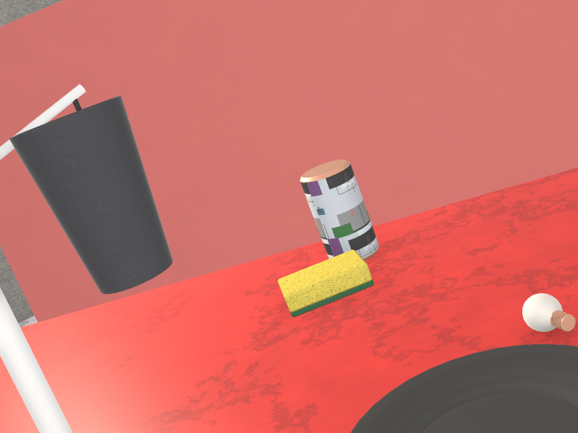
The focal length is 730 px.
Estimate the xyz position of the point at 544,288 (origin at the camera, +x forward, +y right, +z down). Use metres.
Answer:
(0.673, 0.235, 0.066)

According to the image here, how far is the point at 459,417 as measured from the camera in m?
0.526

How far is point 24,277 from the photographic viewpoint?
56.57 inches

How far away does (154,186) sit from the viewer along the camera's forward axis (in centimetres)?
132.6

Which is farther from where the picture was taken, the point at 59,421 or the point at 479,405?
the point at 479,405

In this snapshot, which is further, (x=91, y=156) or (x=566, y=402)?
(x=566, y=402)

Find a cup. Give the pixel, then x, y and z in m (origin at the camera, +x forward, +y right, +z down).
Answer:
(99, 193), at (0.431, -0.112, -0.013)

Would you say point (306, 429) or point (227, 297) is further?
point (227, 297)

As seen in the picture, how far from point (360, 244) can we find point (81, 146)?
0.527 meters

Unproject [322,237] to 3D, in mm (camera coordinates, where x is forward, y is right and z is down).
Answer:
(918, 42, 27)

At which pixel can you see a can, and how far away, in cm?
(339, 209), 88.8 cm

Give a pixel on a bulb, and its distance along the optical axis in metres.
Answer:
[546, 314], 0.583 metres

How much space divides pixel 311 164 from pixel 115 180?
2.761 feet

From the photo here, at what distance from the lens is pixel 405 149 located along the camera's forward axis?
122.4 centimetres

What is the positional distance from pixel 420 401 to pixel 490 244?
1.030 ft

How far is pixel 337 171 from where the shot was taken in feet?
2.887

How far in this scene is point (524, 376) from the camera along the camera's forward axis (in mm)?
537

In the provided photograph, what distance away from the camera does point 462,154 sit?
1210 millimetres

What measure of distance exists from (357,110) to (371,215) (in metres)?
0.186

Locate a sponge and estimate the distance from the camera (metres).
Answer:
(325, 282), 0.815 metres

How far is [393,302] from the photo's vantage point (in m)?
0.762
